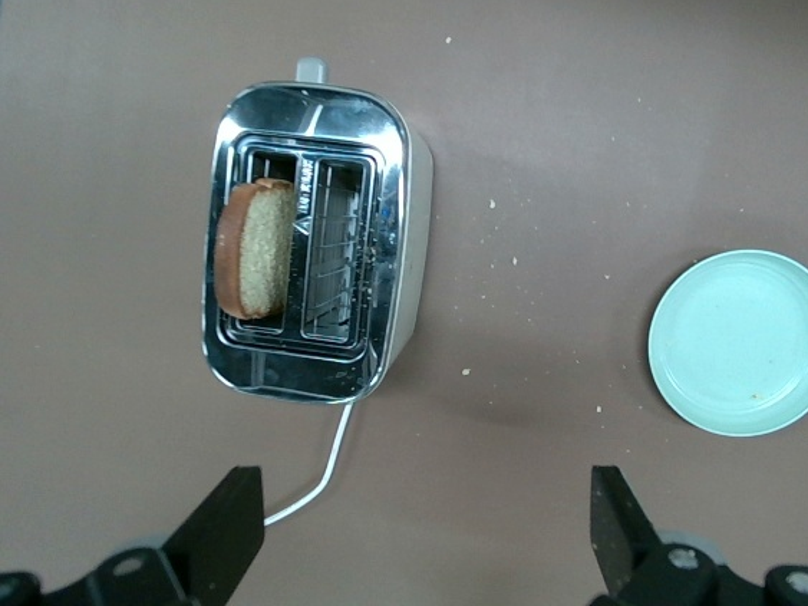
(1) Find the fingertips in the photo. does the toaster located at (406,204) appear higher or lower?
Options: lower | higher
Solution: higher
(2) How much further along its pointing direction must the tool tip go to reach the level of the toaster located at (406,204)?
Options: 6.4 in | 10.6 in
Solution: 10.6 in
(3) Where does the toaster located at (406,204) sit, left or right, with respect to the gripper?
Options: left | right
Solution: left
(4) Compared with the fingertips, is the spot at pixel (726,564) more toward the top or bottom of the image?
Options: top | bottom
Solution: bottom
